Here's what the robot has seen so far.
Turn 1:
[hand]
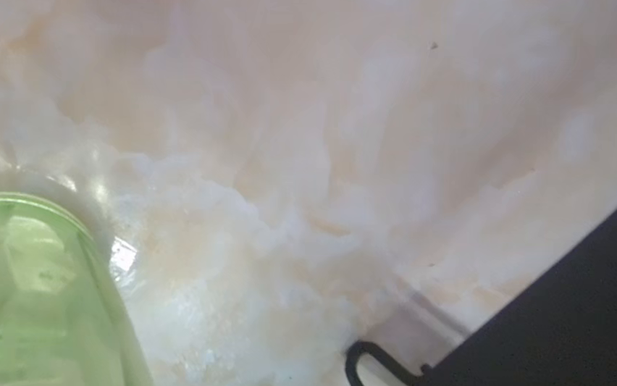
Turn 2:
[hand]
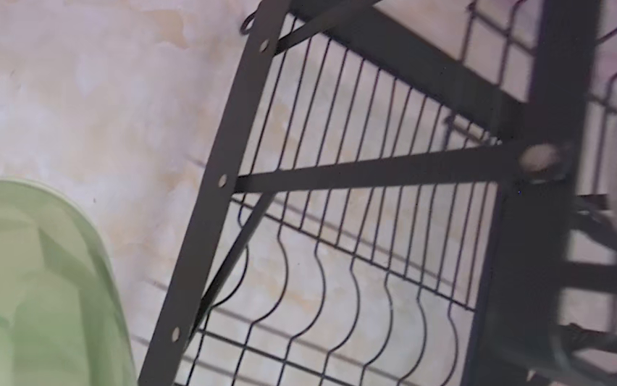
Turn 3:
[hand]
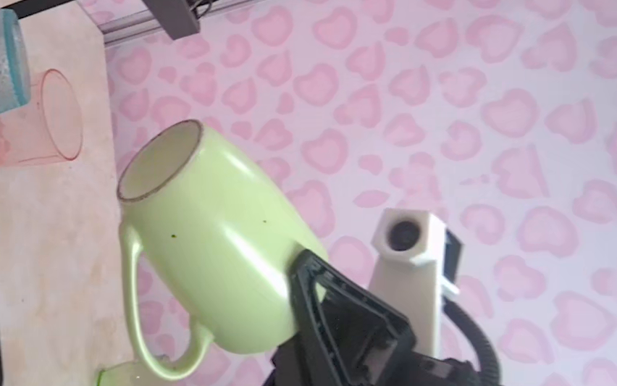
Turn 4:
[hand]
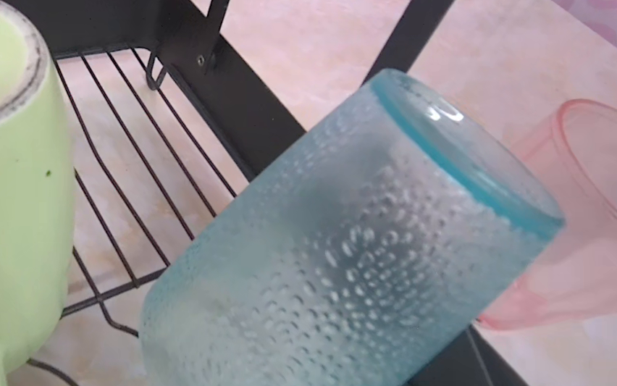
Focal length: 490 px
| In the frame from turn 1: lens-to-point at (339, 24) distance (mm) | 140 |
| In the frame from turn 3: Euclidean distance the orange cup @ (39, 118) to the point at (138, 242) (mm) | 210 |
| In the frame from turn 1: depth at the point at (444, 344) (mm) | 217 |
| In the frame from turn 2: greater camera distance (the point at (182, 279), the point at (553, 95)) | point at (182, 279) |
